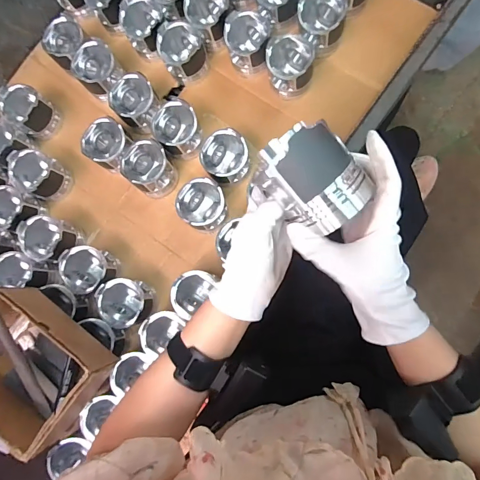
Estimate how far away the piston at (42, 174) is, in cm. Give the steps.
Opposite edges: (6, 158), (66, 190)
Physical size ≈ 13.5 cm
Size in pixels = √((66 − 6)² + (190 − 158)²) = 68 px
Focal length ≈ 350 px
Depth = focal length × physical size / size in pixels = 350 × 13.5 / 68 = 69.5 cm
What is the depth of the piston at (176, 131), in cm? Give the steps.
Opposite edges: (178, 98), (178, 157)
Physical size ≈ 11.0 cm
Size in pixels = 157 − 98 = 59 px
Depth = focal length × physical size / size in pixels = 350 × 11.0 / 59 = 65.3 cm
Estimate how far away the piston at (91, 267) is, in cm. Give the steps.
Opposite edges: (57, 270), (117, 270)
Physical size ≈ 10.8 cm
Size in pixels = 117 − 57 = 60 px
Depth = focal length × physical size / size in pixels = 350 × 10.8 / 60 = 63.0 cm
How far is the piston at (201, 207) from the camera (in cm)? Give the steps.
Opposite edges: (201, 177), (201, 230)
Physical size ≈ 9.6 cm
Size in pixels = 230 − 177 = 53 px
Depth = focal length × physical size / size in pixels = 350 × 9.6 / 53 = 63.4 cm
